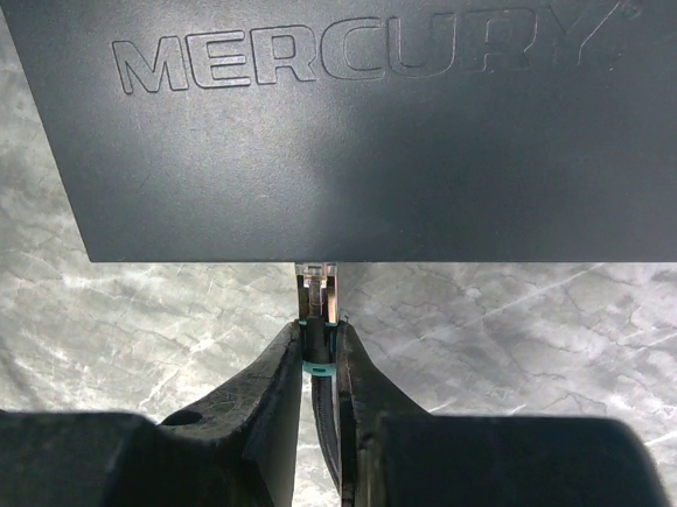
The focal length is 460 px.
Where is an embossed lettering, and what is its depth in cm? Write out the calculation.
Position in the image: (297, 57)
Endpoints: (254, 56), (315, 52)
Size in pixels = sqrt((315 - 254)^2 + (56 - 52)^2) = 61 px
Real size ≈ 1.4 cm
Depth = focal length * real size / size in pixels = 460 * 1.4 / 61 = 10.6 cm
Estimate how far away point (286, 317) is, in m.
0.161
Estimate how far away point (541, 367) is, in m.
0.156
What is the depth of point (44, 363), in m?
0.190
